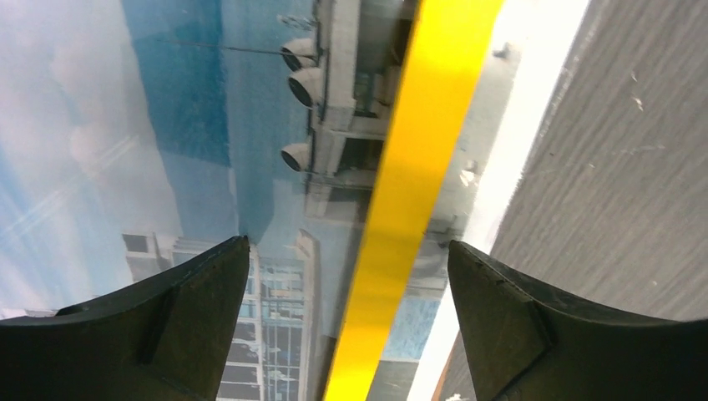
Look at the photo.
Please tell me the depth of the spot at pixel column 105, row 271 as seen from the camera. [m] Number only.
=> 0.159
So how far is the spot at pixel column 285, row 77 from the spot at pixel column 223, row 322? [m] Number only.
=> 0.084
Is the spot at pixel column 81, row 172 farther from the camera than the spot at pixel column 335, row 28, or is it the other way around?
=> spot at pixel column 81, row 172
Find the distance between the spot at pixel column 379, row 192 and the camera. [m] Number only.
=> 0.117
Can you tell how far the spot at pixel column 223, row 322 is from the camera? [m] Number only.
=> 0.121
Compute the depth of the spot at pixel column 102, row 51 in camera coordinates. [m] Number only.
=> 0.111
